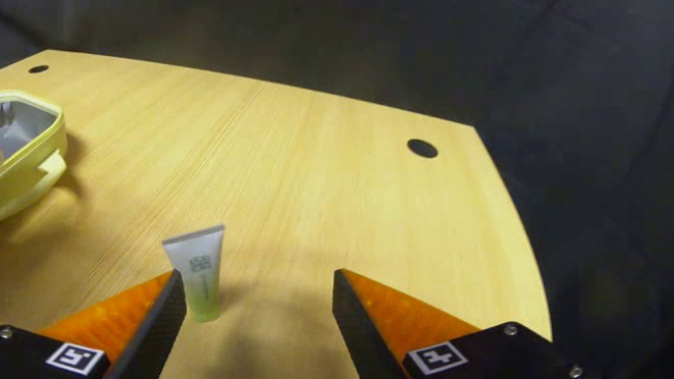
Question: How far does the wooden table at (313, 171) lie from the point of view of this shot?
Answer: 41.9cm

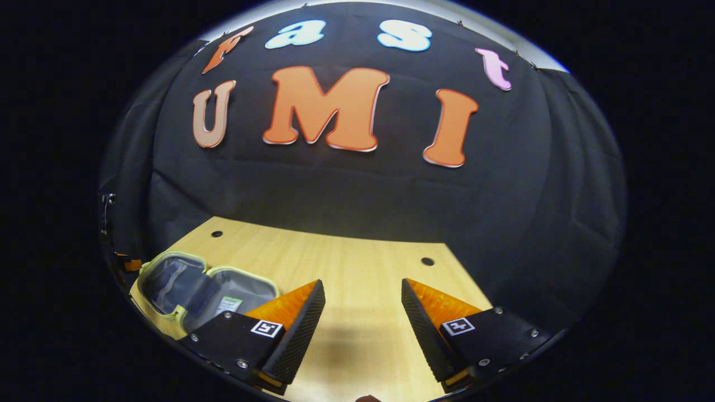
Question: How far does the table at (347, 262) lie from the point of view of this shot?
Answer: 55.6cm

